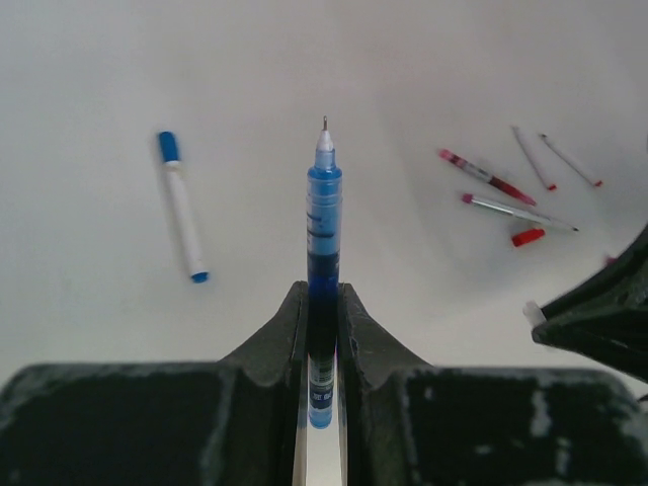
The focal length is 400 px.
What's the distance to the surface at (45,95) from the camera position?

36.2 cm

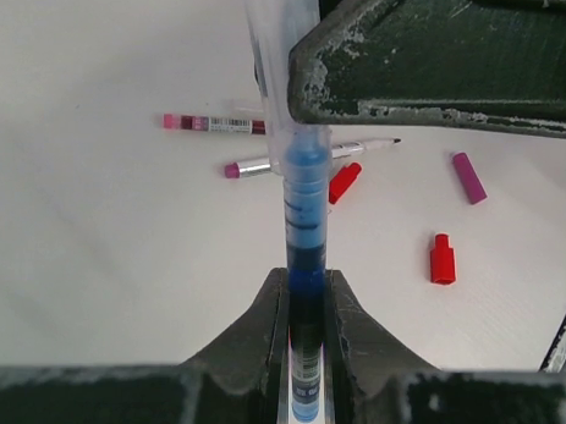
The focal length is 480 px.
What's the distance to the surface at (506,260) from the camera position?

33.6 cm

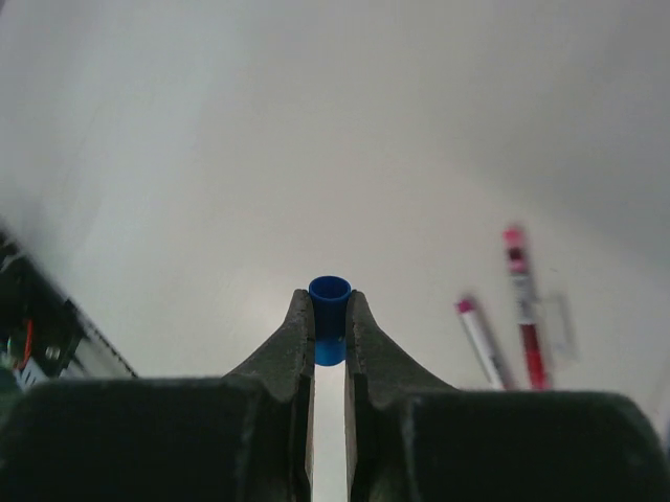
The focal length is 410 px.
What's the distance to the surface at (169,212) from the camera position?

37.8 cm

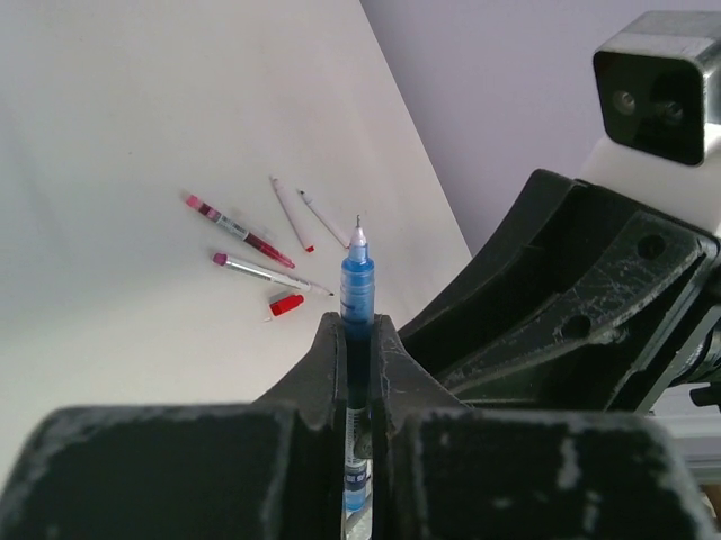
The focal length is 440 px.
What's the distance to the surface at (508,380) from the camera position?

14.5 cm

